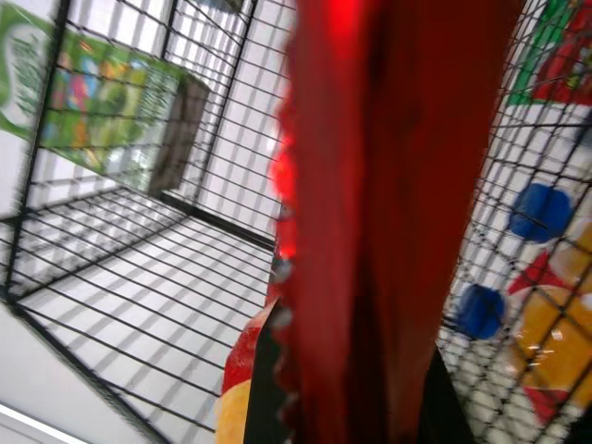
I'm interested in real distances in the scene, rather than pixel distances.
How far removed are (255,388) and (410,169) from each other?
0.05m

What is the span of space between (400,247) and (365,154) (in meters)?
0.01

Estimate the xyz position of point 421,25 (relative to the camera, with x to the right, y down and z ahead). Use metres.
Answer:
(0.015, -0.023, 0.042)

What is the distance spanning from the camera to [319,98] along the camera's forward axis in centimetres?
4.5

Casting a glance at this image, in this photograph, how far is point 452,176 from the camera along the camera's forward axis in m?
0.05

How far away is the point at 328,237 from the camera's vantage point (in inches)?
1.89

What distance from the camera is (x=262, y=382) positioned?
6.7 cm

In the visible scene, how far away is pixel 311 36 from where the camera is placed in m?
0.04

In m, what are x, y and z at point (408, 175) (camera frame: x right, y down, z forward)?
(0.014, -0.006, 0.046)

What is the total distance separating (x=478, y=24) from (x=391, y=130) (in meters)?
0.02

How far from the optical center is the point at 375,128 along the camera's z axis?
4.4cm

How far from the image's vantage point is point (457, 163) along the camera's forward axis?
0.05m

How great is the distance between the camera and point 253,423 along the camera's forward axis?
0.06m

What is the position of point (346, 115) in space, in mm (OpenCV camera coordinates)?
(6, -13, 44)

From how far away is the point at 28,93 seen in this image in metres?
0.21
